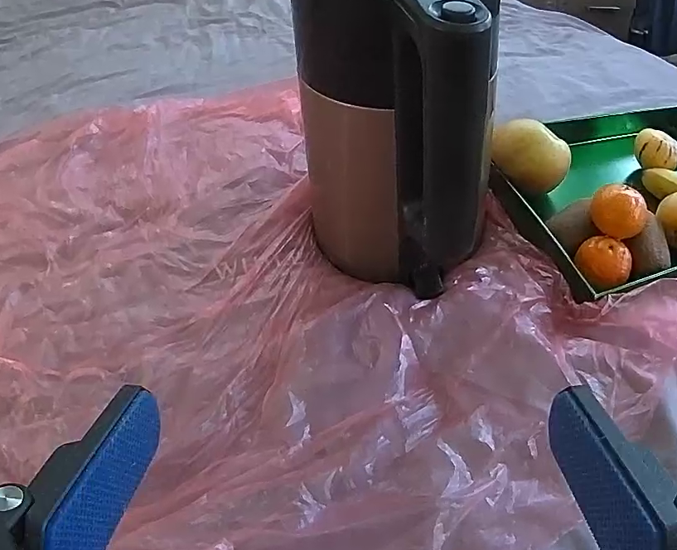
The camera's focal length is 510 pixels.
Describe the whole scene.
A black and brown kettle or jug with a large handle stands on a crinkled, see-through pink plastic sheet, which lies over a greyish cloth surface. To its right is a green tray holding fruit, including two small orange citrus fruits and a pale yellow-green round fruit. Two blue-padded gripper fingers reach in from the bottom corners.
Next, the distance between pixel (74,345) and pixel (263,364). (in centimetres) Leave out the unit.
14.8
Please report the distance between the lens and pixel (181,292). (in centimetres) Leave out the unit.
36.8
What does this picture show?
It shows a robot gripper's view of a dark jug-like container with a handle on a pink plastic sheet, beside a green tray of fruit.
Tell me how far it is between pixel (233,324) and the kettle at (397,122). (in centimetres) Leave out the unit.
17.5
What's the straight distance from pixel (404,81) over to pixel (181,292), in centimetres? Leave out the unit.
22.4
